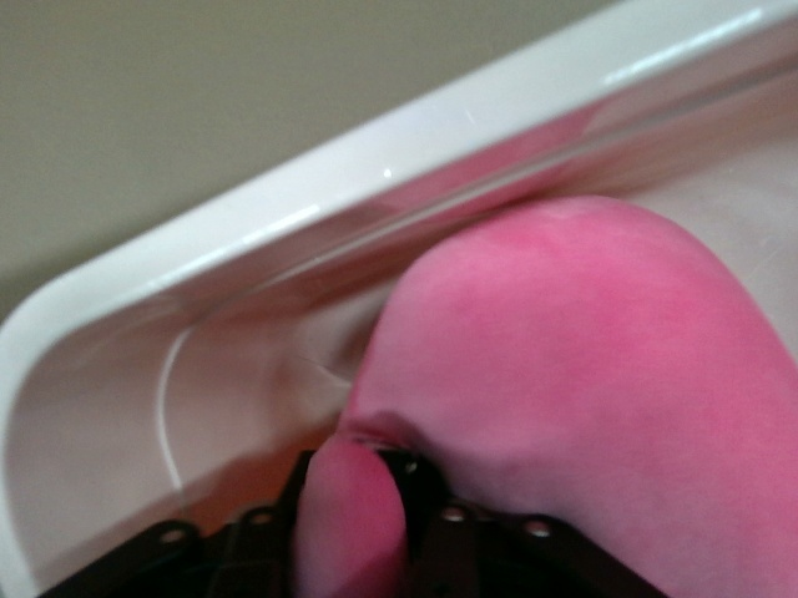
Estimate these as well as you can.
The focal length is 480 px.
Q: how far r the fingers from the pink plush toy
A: approximately 3.0 inches
